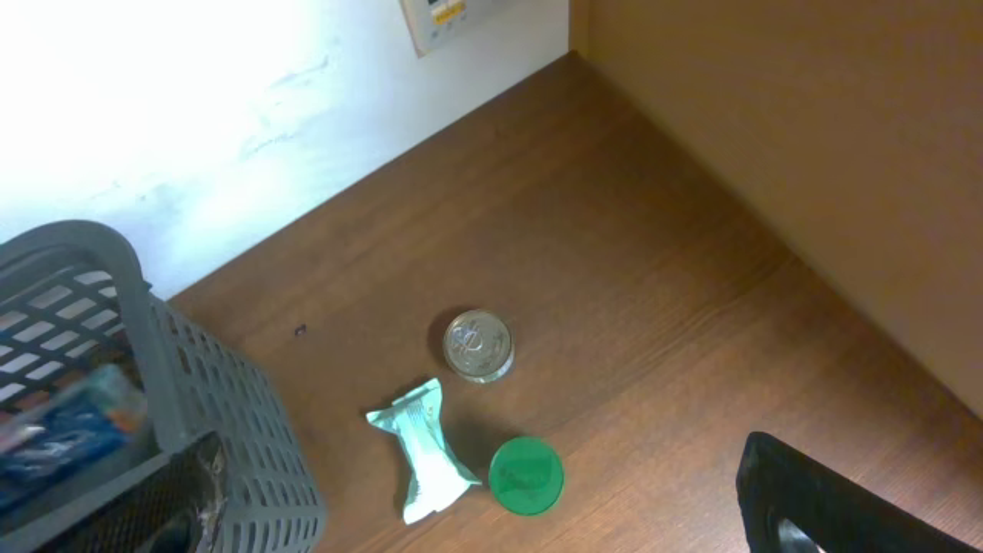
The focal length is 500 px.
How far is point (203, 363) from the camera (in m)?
0.371
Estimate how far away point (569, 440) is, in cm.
51.9
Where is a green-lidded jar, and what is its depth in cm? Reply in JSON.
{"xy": [527, 467], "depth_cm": 43.6}
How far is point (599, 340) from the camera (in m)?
0.556
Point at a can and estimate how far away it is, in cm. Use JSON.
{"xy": [479, 344], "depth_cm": 53.8}
